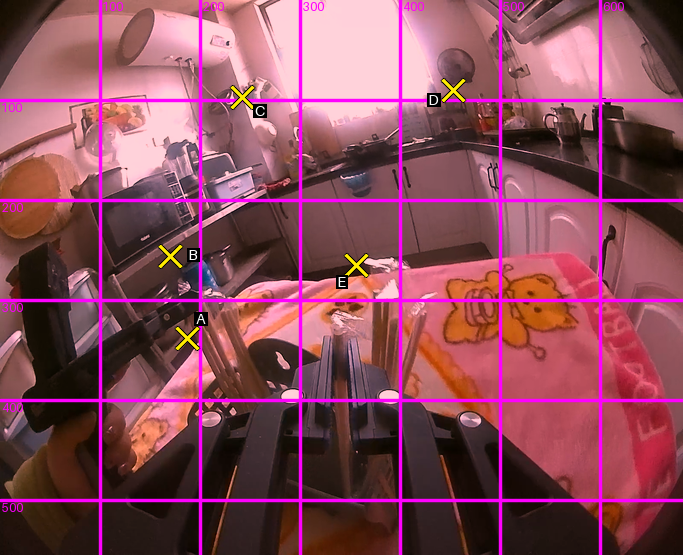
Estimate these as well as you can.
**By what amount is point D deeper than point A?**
0.49m.

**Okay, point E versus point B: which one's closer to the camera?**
Point B.

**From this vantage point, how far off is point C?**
1.53m.

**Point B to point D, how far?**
2.19m.

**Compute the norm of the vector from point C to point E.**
1.55m.

